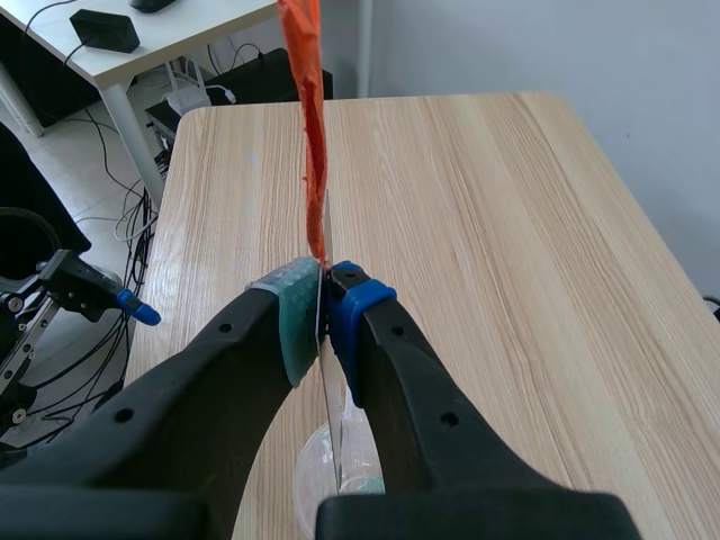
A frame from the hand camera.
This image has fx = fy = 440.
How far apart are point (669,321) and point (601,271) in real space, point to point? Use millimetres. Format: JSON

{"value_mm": 84}

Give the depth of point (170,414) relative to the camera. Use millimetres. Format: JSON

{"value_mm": 65}

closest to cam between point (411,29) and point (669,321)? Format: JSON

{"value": "point (669,321)"}

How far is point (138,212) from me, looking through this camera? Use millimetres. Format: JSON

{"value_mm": 1218}

